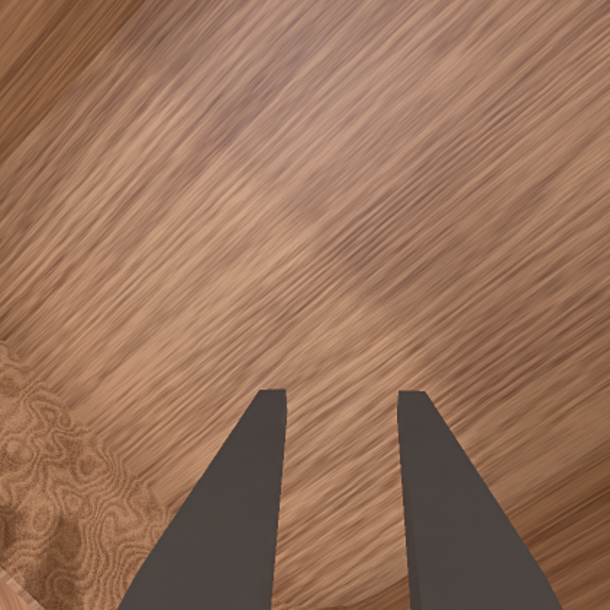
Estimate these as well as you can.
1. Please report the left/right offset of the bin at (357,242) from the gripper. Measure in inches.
right 0.2
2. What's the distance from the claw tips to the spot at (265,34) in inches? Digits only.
5.8
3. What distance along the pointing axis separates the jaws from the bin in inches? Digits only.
4.3
